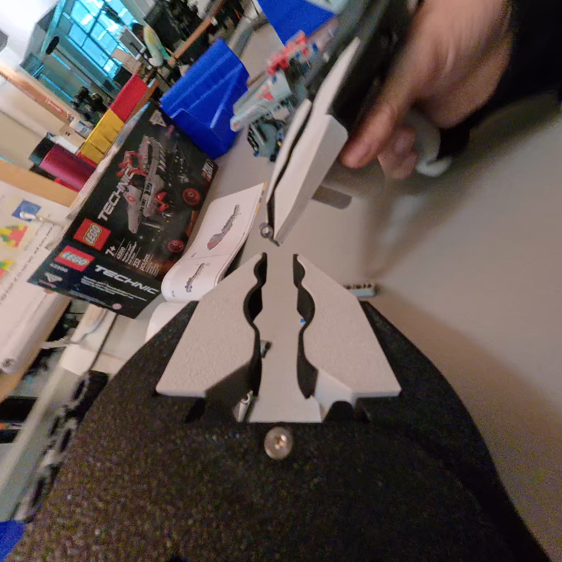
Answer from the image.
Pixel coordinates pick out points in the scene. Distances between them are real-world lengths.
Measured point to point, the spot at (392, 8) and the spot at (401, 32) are 0.4 inches apart.
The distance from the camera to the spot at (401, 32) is 4.1 inches.
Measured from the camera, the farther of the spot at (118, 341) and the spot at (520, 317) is the spot at (118, 341).
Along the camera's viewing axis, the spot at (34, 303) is 13.3 inches out.
